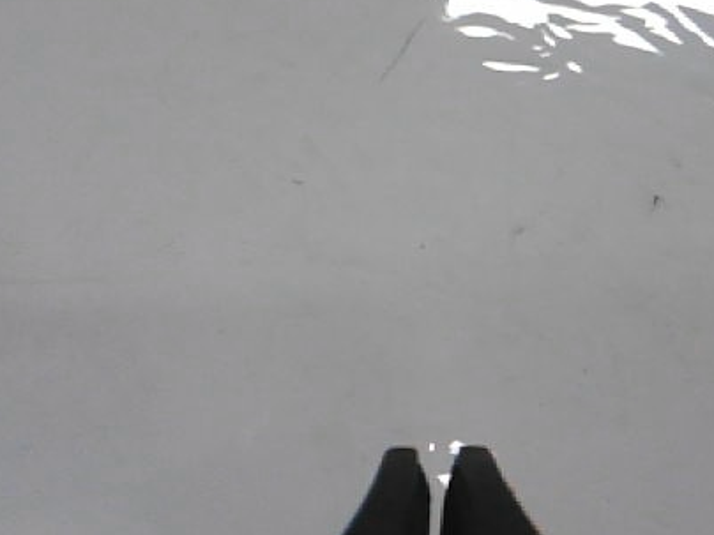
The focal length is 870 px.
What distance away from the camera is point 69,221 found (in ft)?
0.621

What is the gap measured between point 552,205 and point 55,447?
11.3cm

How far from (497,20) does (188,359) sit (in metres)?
0.100

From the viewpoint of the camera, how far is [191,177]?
19.0cm

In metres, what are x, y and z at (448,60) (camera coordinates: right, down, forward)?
(0.020, -0.046, 0.193)

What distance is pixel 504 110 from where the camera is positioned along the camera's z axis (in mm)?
191

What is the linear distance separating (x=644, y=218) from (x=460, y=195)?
4.1 centimetres

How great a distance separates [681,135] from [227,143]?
10.0cm

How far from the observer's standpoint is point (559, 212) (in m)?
0.187

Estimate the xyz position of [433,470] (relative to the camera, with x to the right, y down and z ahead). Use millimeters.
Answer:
(9, 24, 104)

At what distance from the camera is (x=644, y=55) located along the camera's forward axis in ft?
0.630

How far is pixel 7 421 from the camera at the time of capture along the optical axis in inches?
7.18

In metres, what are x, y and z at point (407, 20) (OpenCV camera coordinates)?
(0.011, -0.055, 0.195)

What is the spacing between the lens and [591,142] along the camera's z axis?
18.9 centimetres

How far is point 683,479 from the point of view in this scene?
0.580ft

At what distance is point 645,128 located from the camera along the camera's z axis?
0.189 metres

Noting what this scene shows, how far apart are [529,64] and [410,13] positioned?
1.14 inches

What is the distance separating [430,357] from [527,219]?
0.121ft
